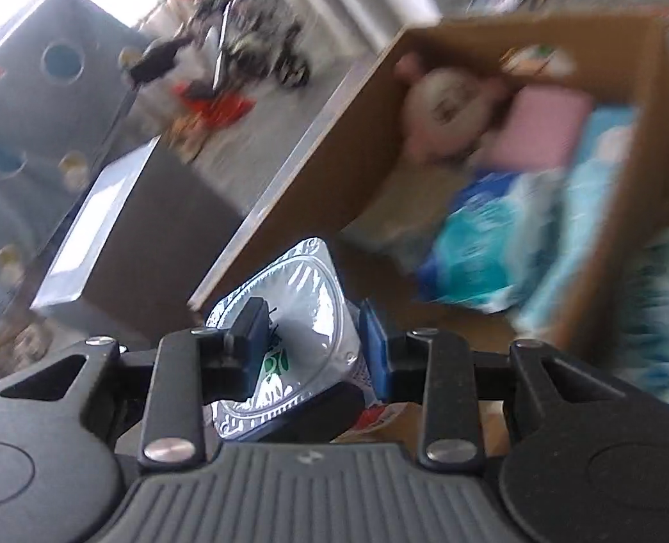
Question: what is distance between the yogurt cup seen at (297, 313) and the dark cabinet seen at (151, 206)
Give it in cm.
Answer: 131.2

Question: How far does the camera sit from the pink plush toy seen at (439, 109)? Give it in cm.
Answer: 46.8

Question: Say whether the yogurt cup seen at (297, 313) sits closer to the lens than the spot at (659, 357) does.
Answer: Yes

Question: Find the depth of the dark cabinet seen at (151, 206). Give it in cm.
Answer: 132.5

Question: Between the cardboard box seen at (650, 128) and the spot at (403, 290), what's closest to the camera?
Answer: cardboard box seen at (650, 128)

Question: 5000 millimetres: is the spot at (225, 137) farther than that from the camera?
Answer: No

